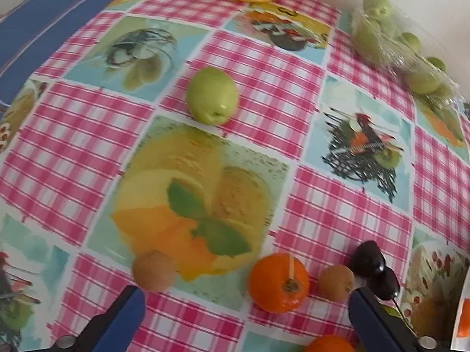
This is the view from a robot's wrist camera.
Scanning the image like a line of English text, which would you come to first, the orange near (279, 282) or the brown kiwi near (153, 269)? the brown kiwi
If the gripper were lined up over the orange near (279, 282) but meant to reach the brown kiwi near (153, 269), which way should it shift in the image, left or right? left
